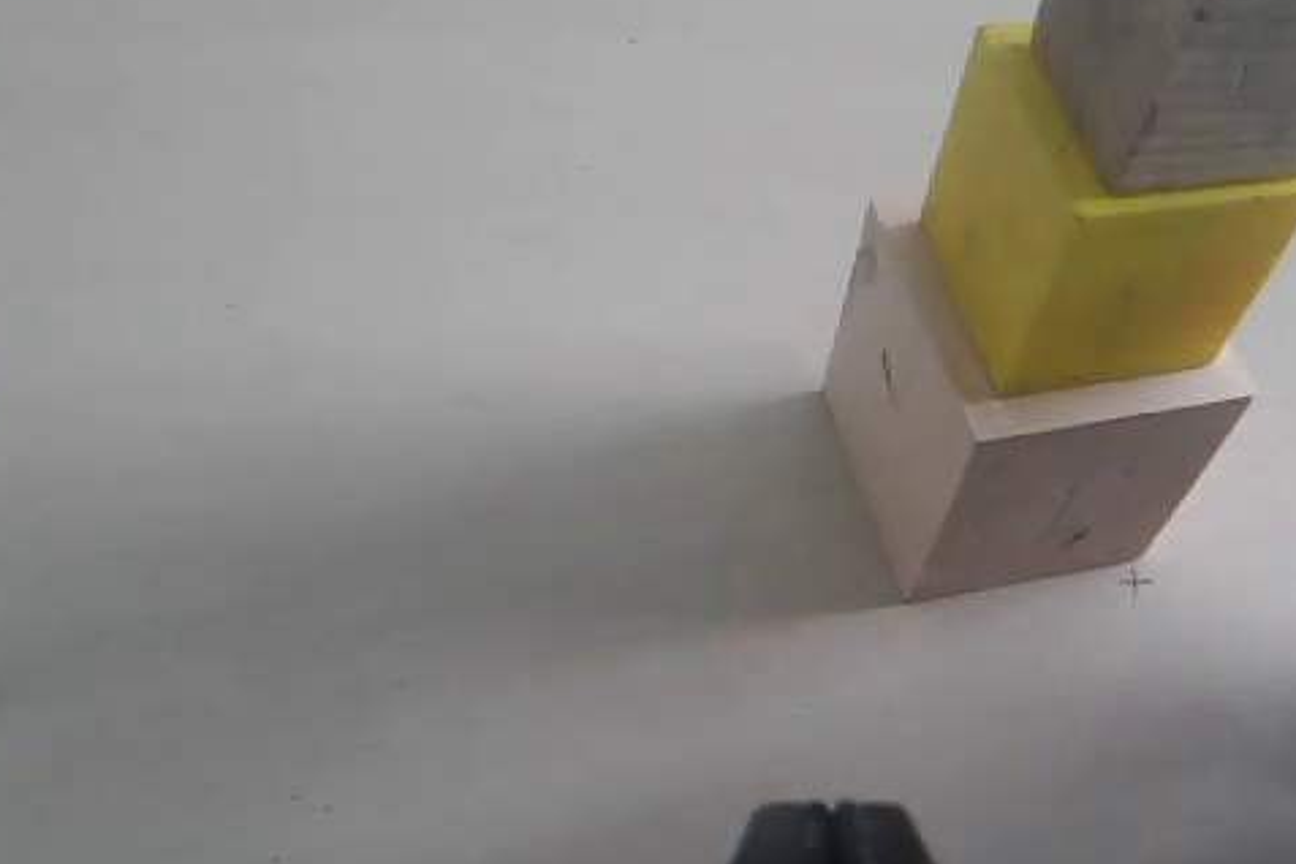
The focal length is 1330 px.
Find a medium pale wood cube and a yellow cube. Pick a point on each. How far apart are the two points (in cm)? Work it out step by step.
Medium pale wood cube: at (987, 487), depth ≈ 33.5 cm
Yellow cube: at (1085, 283), depth ≈ 29.4 cm
Offset across the image ≈ 4.6 cm
Depth offset = 33.5 - 29.4 = 4.1 cm
Distance = √(offset across the image² + depth offset²) = √(4.6² + 4.1²) = 6.2 cm
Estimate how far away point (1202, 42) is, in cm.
24.6
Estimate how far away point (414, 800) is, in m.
0.322
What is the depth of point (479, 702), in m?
0.339
